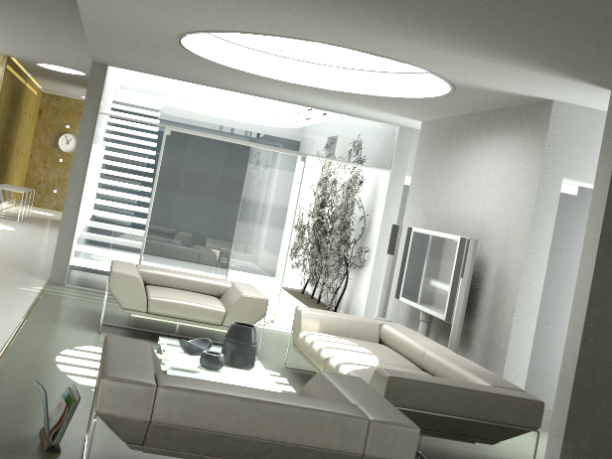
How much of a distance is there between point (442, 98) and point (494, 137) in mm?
594

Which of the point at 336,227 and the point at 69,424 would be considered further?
the point at 336,227

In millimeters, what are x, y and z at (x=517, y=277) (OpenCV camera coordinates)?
(1715, 386, 7403)

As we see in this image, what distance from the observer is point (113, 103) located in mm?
10420

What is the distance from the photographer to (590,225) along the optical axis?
254 inches

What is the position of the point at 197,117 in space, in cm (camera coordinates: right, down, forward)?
(-133, -136, 1064)

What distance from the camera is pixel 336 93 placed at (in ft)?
30.5

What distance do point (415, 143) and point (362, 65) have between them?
2.61 m

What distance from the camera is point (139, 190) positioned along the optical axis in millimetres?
10557

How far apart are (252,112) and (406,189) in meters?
2.25

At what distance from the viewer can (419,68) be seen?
22.6 ft

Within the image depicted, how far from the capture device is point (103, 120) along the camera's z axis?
34.2 feet

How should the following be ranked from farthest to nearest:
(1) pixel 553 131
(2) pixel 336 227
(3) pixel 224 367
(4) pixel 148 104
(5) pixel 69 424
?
(2) pixel 336 227 → (4) pixel 148 104 → (1) pixel 553 131 → (3) pixel 224 367 → (5) pixel 69 424

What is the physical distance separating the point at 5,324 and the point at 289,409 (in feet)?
13.7

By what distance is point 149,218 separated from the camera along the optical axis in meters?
10.5

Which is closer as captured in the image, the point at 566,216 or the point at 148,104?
the point at 566,216

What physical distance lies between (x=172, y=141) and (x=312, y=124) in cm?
176

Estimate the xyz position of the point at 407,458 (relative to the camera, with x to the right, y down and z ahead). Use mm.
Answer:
(458, 1039, 4144)

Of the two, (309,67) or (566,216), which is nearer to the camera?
(566,216)

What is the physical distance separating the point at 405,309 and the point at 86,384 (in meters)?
4.64

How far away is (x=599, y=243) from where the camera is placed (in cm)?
631

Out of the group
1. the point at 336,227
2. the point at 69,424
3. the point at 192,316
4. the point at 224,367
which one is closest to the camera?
the point at 69,424

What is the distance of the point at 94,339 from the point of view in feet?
24.8
